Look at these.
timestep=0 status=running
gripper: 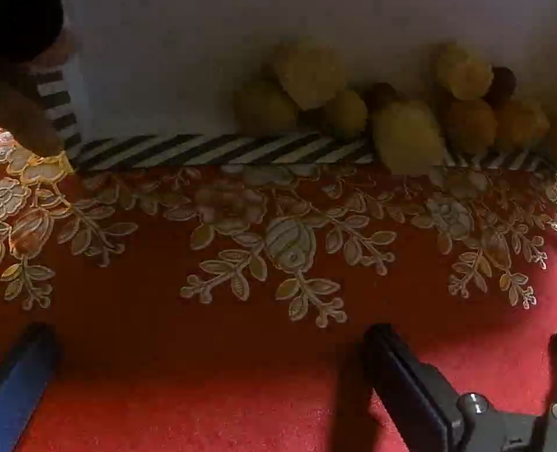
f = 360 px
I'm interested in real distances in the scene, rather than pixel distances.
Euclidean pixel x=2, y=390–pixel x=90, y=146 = 12.0 centimeters
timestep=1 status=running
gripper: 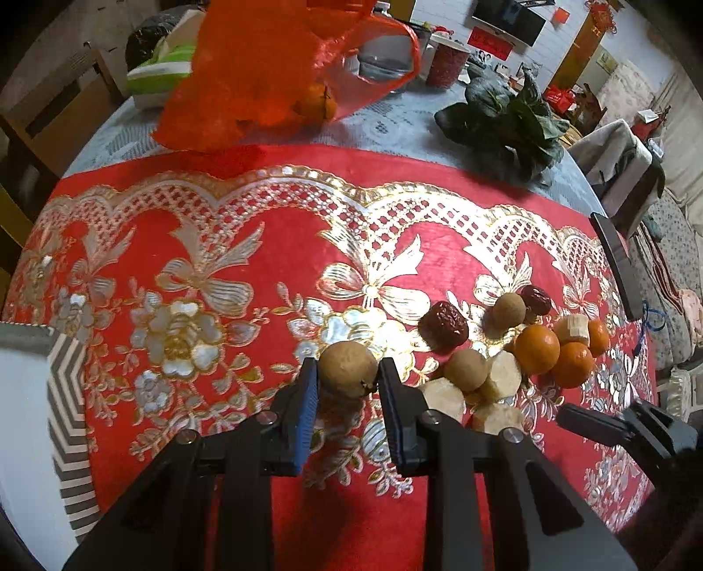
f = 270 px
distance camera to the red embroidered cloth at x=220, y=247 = 15.9 centimeters
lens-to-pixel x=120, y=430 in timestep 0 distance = 8.9 centimeters
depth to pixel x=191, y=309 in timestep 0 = 11.7 centimeters
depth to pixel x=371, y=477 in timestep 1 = 12.0 centimeters
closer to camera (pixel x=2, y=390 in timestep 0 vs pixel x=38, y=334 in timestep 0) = Pixel x=2, y=390 in timestep 0
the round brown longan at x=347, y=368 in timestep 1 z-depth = 10.7 centimeters
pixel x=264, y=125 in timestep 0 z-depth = 15.5 centimeters
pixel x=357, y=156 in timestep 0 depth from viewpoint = 17.3 centimeters
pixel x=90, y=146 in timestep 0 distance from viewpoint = 14.8 centimeters
